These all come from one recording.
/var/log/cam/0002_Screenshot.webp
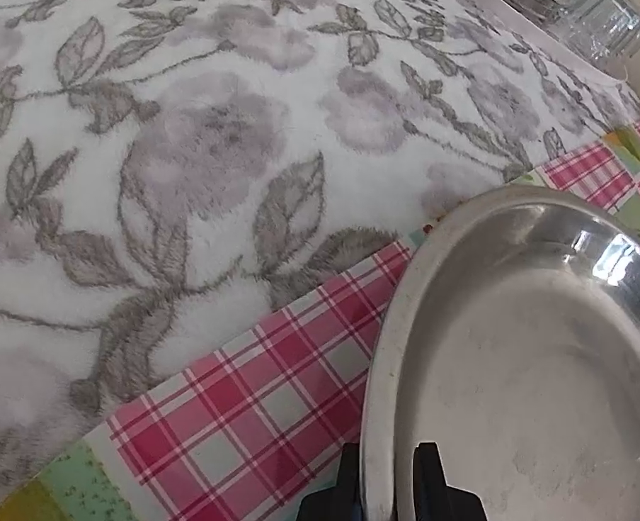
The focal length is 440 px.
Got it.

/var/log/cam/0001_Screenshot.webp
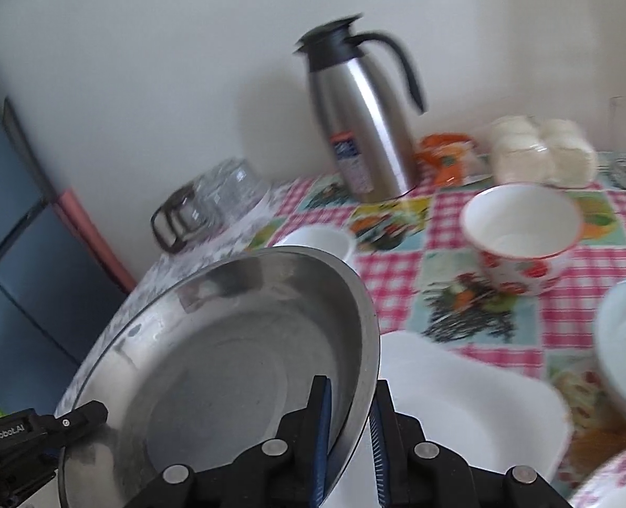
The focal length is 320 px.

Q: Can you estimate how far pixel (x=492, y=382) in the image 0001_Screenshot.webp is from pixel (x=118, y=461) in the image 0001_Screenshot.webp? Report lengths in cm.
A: 24.9
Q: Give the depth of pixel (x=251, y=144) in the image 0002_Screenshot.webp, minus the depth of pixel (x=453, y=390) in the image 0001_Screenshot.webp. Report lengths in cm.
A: -2.9
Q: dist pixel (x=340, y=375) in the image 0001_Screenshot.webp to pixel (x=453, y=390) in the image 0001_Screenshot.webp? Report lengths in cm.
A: 11.5
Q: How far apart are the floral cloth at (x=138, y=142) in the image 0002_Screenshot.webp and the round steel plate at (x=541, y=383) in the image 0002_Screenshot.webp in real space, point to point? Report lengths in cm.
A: 18.5
